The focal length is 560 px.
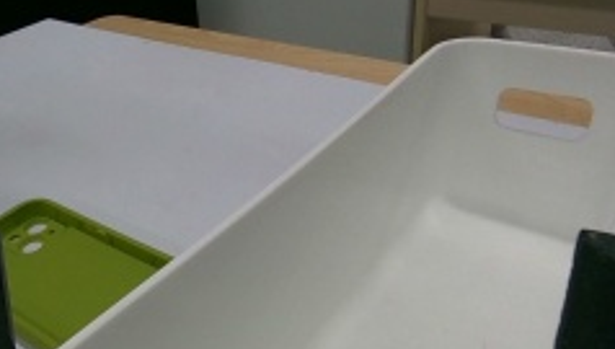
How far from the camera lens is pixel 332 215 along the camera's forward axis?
224mm

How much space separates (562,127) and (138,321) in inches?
13.54

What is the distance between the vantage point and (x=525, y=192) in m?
0.30

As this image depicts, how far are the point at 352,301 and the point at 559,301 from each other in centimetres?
9.2

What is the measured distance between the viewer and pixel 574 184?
0.29 meters

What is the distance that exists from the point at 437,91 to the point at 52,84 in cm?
38.7

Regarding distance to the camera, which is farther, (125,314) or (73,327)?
(73,327)

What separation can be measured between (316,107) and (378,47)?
1231 millimetres

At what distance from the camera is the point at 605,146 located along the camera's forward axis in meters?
0.28

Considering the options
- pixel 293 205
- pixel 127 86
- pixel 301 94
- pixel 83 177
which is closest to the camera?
pixel 293 205

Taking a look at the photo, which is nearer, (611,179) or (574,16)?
(611,179)

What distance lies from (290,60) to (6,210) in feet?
1.08

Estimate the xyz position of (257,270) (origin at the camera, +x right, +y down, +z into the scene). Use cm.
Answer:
(-1.7, 3.2, 18.4)

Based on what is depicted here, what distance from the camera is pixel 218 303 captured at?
171mm

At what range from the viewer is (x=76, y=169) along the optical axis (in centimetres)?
38.1

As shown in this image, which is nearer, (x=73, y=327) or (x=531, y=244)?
(x=73, y=327)

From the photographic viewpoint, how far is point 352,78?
1.733ft

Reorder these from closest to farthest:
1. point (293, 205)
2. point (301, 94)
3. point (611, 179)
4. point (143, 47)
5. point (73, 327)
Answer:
point (293, 205), point (73, 327), point (611, 179), point (301, 94), point (143, 47)

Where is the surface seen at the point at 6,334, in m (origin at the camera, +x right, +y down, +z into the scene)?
(-0.048, 0.026, 0.083)

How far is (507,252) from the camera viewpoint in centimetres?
29.6

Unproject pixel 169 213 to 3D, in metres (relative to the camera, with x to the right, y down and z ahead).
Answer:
(-0.084, 0.023, 0.331)

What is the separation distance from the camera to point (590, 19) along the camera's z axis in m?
1.38

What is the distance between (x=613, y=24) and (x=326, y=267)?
1357 millimetres
